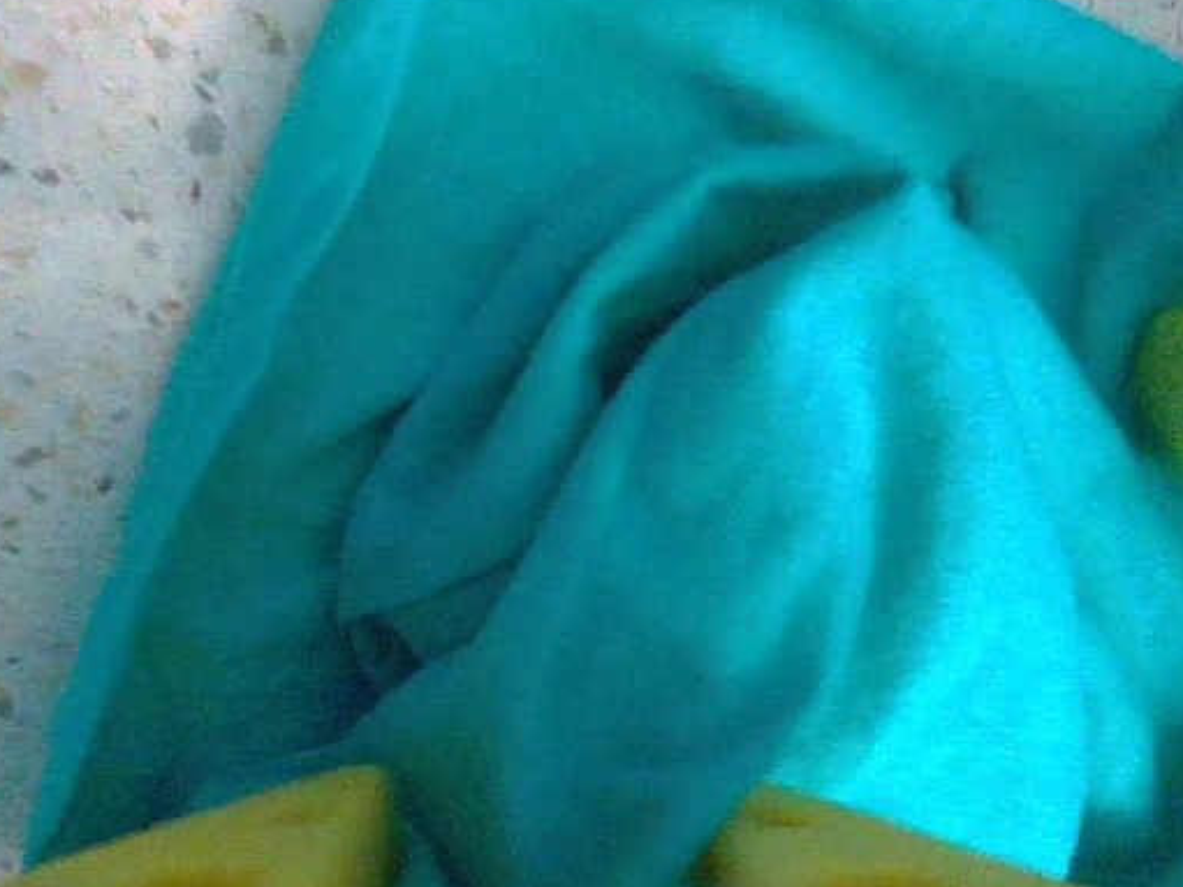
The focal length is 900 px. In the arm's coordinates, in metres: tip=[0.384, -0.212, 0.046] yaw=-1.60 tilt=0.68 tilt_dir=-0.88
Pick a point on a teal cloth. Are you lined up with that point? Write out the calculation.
Teal cloth: at (649, 438)
Going straight down, the gripper lands at: (535, 813)
Gap right in the image ~ 0.010 m
Gap up in the image ~ 0.038 m
Image right, in the arm's axes = (cos(yaw), sin(yaw)) = (cos(-1.60), sin(-1.60)) = (-0.029, -1.000)
Image up, in the arm's axes = (-sin(yaw), cos(yaw)) = (1.000, -0.029)
Move = gap right * image right + gap up * image up = 0.010 * (-0.029, -1.000) + 0.038 * (1.000, -0.029) = (0.038, -0.011) m
Target = tip + move = (0.384, -0.212) + (0.038, -0.011) = (0.422, -0.223) m
Length of the move = sqrt(0.038**2 + (-0.011)**2) = 0.040 m
Lined up (within 0.02 m)? 0.040 >= 0.02, so no
